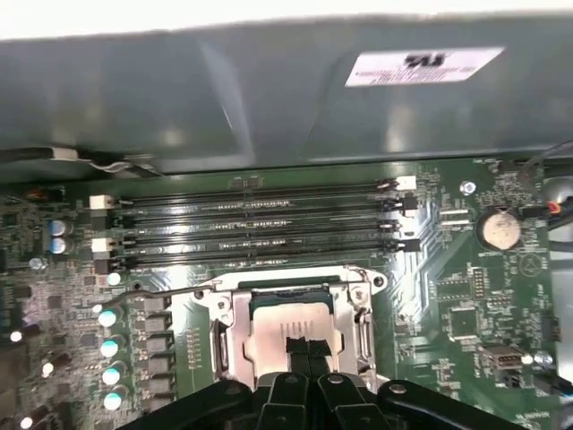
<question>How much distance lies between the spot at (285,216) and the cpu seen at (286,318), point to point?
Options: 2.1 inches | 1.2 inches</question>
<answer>2.1 inches</answer>
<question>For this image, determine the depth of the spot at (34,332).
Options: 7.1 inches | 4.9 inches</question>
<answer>7.1 inches</answer>
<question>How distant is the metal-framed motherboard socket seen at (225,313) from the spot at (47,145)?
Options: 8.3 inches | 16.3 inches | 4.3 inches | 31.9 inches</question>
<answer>4.3 inches</answer>
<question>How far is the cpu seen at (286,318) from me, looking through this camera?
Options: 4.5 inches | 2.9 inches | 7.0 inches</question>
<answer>7.0 inches</answer>
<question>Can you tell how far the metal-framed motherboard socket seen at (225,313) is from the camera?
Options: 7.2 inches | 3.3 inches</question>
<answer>7.2 inches</answer>
